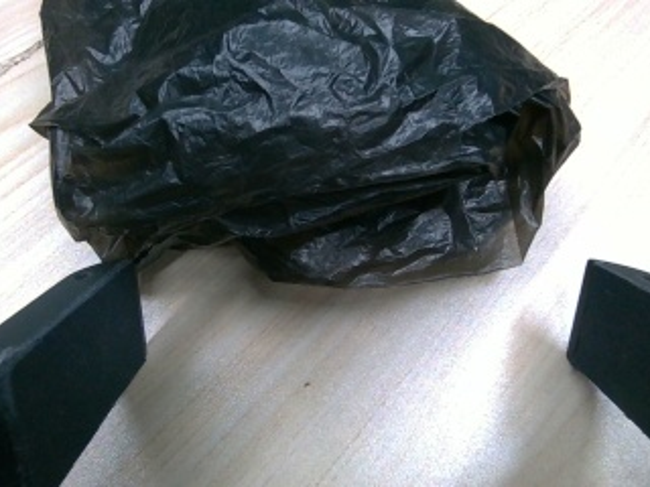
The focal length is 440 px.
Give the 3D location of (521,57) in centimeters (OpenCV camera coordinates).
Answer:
(3.4, -3.2, 7.7)

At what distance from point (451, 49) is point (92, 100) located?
0.066m

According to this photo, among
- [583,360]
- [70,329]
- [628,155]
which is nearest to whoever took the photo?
[70,329]

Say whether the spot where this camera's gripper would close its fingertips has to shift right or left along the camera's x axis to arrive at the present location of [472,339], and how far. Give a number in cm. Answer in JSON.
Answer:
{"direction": "right", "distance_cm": 2.6}

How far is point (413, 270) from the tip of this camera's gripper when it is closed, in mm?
23

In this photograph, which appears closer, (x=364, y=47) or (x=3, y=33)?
(x=364, y=47)

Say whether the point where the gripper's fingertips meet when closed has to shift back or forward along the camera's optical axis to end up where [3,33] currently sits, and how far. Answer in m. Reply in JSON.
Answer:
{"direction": "forward", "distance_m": 0.029}

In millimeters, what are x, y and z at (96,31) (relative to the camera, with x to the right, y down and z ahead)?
(-47, -43, 89)

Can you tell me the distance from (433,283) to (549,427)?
0.125ft

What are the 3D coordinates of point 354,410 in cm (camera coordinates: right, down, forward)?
(0.6, 3.5, 9.3)

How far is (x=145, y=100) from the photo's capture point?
0.234 ft

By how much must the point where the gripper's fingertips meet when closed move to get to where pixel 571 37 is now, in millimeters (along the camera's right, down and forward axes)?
(73, -75, 31)

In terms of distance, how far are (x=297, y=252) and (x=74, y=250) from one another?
0.059 m

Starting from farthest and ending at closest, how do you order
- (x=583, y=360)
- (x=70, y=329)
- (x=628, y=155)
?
(x=628, y=155), (x=583, y=360), (x=70, y=329)

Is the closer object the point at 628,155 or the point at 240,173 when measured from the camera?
the point at 240,173

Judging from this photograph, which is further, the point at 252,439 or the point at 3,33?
the point at 3,33

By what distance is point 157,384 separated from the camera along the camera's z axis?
3.73 inches

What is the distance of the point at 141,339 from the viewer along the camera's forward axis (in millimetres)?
91

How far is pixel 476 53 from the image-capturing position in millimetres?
82

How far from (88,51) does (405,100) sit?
0.064 metres

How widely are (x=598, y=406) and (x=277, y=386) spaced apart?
0.225 ft

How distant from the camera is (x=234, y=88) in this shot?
0.232 ft

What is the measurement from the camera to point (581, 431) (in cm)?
9.2

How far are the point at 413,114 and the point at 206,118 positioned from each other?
3.6cm

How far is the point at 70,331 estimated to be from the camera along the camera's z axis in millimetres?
64

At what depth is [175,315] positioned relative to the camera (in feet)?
0.333

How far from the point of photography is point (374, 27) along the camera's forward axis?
8.1cm
